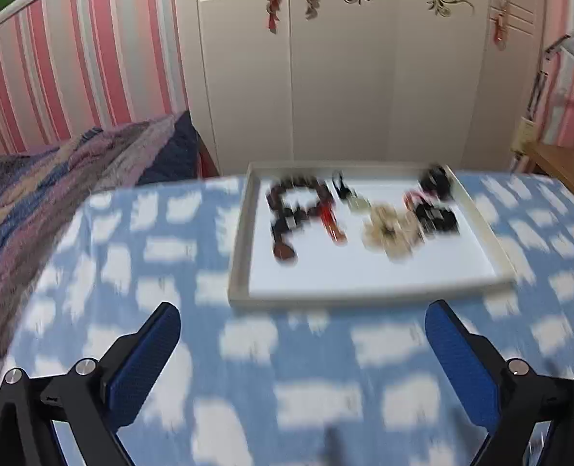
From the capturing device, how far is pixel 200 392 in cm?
23.7

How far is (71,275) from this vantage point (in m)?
0.33

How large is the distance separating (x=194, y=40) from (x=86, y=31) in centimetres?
104.1

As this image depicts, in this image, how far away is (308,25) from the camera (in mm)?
836

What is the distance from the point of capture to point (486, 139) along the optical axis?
112.2 cm

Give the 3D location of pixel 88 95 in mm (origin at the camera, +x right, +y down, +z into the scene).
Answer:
(-1256, -841, 1423)

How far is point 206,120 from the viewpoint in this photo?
1064mm

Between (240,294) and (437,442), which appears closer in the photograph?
(437,442)

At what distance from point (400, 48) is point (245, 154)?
746mm

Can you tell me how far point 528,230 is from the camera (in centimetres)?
36.0

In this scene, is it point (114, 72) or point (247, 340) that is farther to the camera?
point (114, 72)

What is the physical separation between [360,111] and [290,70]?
0.32 meters

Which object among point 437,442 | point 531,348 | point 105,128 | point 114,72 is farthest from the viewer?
point 105,128

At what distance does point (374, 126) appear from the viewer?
111.2 centimetres

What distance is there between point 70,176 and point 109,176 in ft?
0.77

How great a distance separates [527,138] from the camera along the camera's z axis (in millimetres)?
885

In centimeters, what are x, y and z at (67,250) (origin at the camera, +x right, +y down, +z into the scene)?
(-33.7, 3.0, 36.7)

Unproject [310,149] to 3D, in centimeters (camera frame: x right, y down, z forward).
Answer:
(9.4, -33.7, 117.5)

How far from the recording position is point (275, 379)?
0.25 m

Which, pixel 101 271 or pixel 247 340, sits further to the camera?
pixel 101 271

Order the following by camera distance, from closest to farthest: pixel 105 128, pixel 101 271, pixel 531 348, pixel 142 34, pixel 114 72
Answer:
pixel 531 348 → pixel 101 271 → pixel 142 34 → pixel 114 72 → pixel 105 128

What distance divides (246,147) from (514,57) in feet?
4.14

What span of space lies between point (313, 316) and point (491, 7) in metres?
1.31
